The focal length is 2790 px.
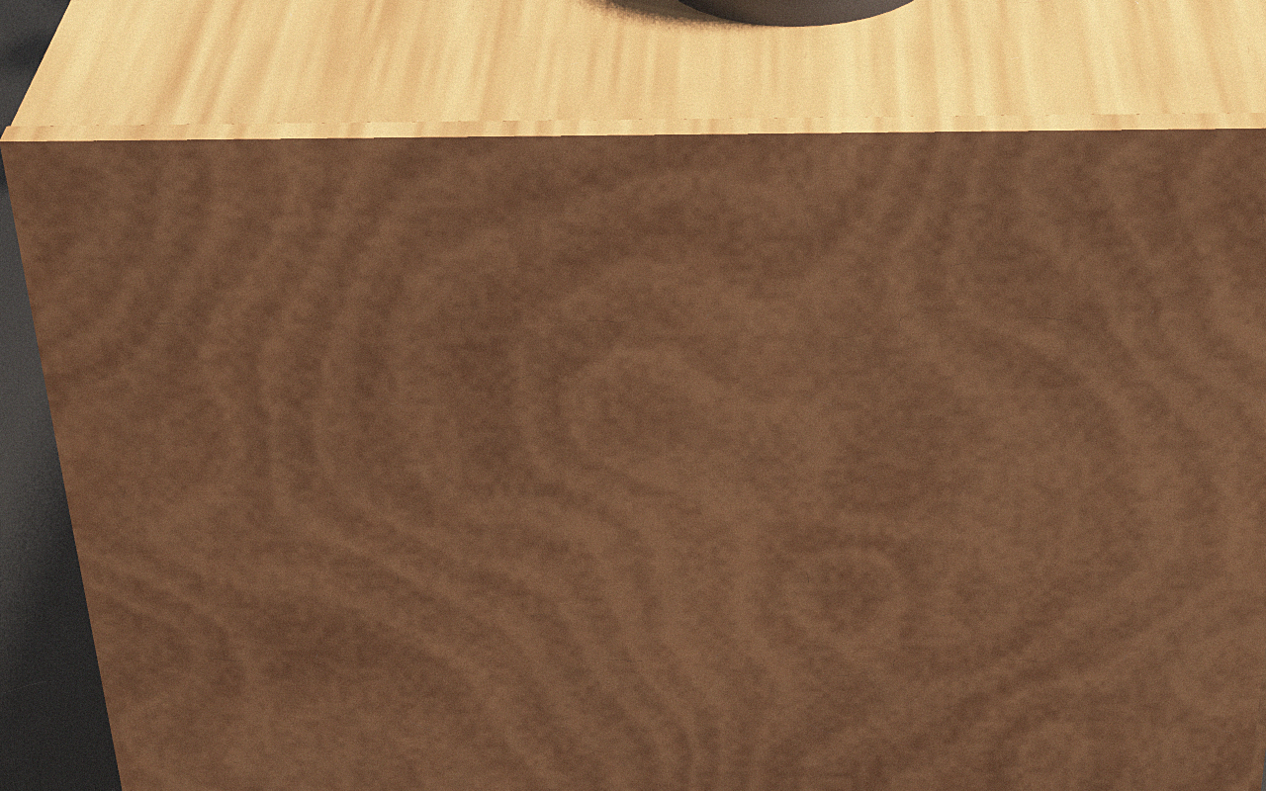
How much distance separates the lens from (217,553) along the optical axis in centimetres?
63.7

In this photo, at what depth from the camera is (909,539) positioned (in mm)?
626

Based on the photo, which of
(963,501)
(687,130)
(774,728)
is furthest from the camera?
(774,728)

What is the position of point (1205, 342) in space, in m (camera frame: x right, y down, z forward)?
(0.121, -0.011, 0.592)

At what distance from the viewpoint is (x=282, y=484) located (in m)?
0.626

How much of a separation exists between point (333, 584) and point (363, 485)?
3.0cm

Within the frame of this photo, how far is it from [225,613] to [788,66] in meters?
0.184

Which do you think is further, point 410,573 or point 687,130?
point 410,573

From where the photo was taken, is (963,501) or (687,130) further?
(963,501)

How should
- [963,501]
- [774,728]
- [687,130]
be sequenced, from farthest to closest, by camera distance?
[774,728] > [963,501] > [687,130]

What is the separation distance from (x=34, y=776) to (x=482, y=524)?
0.413m

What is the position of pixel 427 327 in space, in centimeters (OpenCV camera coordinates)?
(-4.4, -1.5, 60.0)

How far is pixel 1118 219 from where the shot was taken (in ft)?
1.892

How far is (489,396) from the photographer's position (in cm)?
60.9

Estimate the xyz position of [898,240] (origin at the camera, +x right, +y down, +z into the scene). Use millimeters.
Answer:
(55, -32, 582)

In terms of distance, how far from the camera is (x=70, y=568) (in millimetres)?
1086

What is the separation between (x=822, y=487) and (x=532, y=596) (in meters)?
0.073

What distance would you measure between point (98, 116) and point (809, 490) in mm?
174

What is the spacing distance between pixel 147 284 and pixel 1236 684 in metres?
0.264

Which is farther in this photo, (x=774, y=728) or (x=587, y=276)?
(x=774, y=728)

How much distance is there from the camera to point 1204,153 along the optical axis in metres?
0.567

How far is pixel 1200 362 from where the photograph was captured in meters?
0.595

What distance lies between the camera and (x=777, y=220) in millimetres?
581
